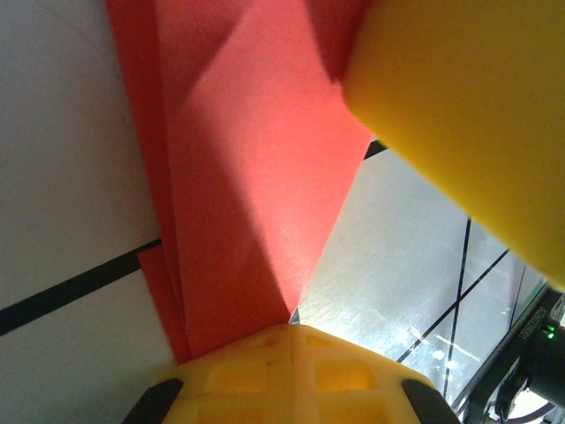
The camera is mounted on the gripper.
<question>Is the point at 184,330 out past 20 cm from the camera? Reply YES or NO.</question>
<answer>NO</answer>
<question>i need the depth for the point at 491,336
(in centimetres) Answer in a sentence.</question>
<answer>The camera sees the point at 491,336 at a depth of 24.2 cm.</answer>
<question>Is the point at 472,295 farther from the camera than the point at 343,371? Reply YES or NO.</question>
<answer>YES</answer>
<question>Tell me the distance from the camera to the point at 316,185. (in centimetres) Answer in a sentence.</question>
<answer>The camera's distance to the point at 316,185 comes out to 7.6 cm.</answer>
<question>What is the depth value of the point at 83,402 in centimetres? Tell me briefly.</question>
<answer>The point at 83,402 is at a depth of 6.4 cm.</answer>
